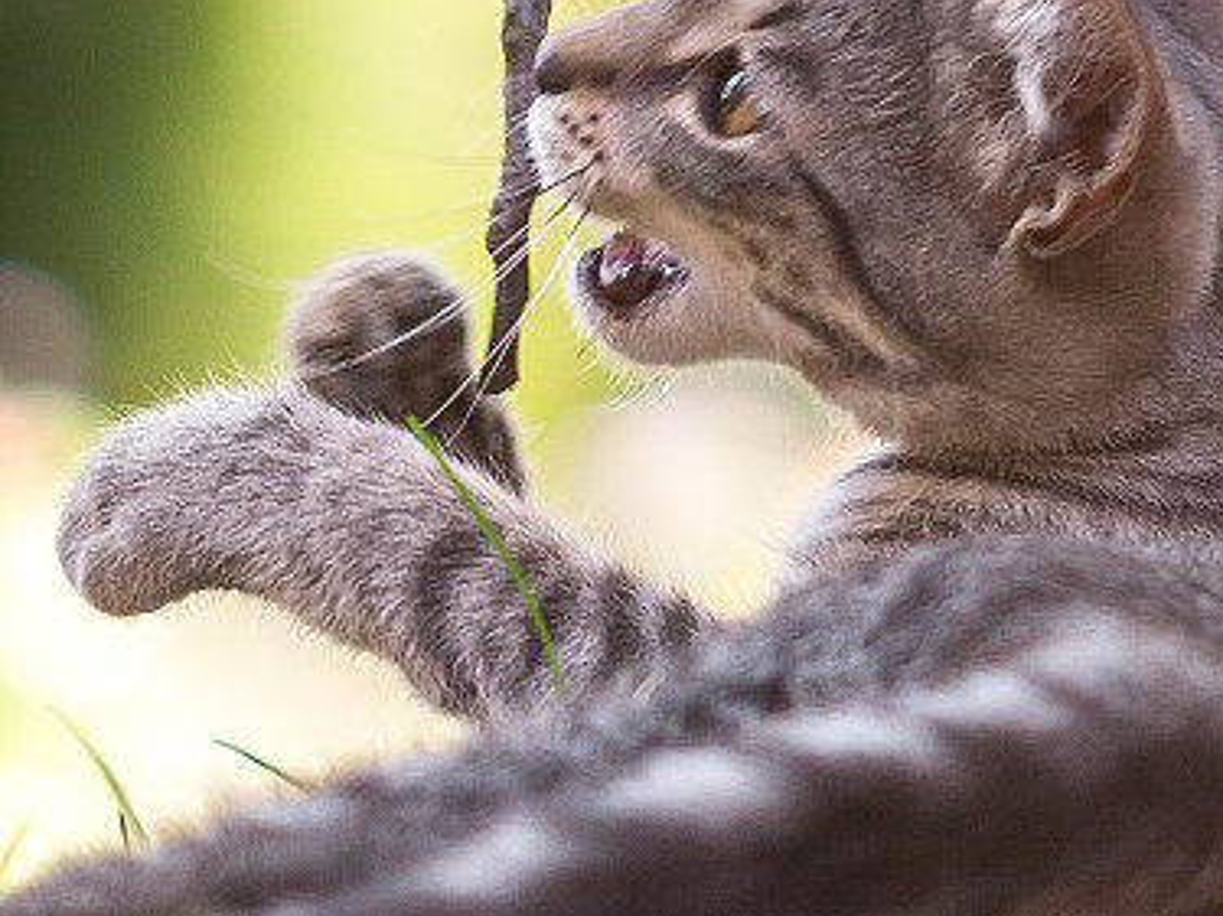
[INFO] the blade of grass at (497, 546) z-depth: 48.3 cm.
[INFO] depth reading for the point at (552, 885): 34.9 cm.
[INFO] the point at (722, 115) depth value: 51.6 cm.
